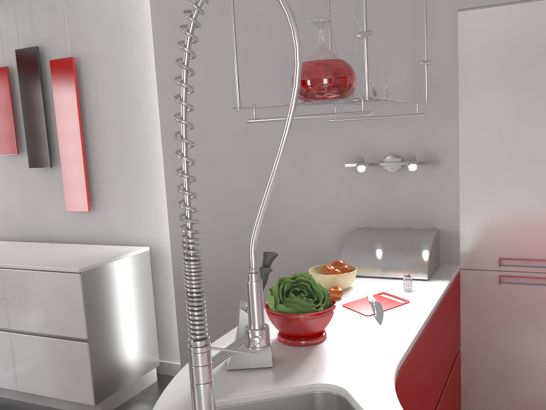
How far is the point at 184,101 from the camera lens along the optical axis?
3.11 ft

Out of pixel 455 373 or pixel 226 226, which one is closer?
pixel 455 373

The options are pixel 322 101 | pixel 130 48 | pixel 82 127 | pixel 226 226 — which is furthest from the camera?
pixel 82 127

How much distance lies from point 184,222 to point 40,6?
182cm

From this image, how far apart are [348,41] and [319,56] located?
102 cm

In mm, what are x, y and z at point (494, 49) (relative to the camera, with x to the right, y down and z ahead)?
(963, -673, 2521)

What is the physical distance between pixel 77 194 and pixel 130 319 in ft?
3.16

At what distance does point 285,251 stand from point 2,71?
2.43 m

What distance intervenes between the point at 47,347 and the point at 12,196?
4.64 feet

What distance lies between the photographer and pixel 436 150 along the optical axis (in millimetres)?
2682

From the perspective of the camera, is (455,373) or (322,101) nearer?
(322,101)

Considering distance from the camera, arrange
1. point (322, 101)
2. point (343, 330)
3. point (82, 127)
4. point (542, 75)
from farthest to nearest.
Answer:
point (82, 127) → point (542, 75) → point (343, 330) → point (322, 101)

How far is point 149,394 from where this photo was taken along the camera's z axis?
3.52m

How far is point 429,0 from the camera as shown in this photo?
261 cm

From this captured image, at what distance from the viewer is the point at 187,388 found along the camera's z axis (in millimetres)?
1528

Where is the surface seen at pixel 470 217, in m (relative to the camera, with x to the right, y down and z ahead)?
(0.91, 0.06, 2.65)

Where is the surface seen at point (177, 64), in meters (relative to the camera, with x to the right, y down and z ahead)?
(-0.15, -0.22, 0.93)

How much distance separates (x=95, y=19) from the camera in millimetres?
3686

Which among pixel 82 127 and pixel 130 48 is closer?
pixel 130 48

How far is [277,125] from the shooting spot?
3.01m

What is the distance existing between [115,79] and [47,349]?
1.69m

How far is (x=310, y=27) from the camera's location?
9.41 ft

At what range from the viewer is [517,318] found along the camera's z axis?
262 cm
